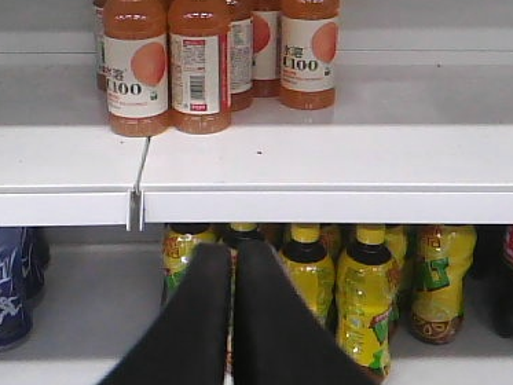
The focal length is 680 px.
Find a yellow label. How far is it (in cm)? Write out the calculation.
Pixel: (362, 285)
Endpoints: (339, 312), (391, 313)
Span in pixels = sqrt((391 - 339)^2 + (313 - 312)^2) = 52 px
Actual span ≈ 5.5 cm
Distance = focal length * actual span / span in pixels = 680 * 5.5 / 52 = 71.9 cm
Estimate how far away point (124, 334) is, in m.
0.86
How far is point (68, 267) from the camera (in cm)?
98.8
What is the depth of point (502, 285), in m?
0.84
